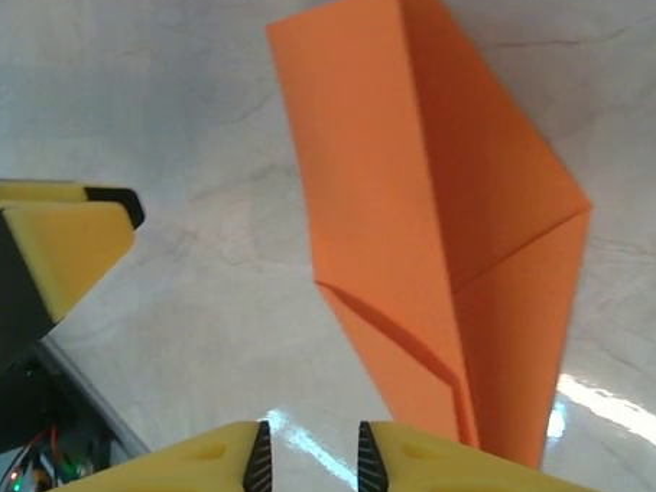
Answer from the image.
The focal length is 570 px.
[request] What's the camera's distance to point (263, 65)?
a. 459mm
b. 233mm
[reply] b. 233mm
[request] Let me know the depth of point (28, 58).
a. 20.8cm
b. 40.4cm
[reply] b. 40.4cm
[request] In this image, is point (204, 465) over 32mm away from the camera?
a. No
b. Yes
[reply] b. Yes
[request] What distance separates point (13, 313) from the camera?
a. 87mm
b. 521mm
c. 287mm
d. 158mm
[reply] d. 158mm
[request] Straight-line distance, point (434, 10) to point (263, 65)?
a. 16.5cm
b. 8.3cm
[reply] b. 8.3cm
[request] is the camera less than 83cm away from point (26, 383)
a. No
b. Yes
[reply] b. Yes
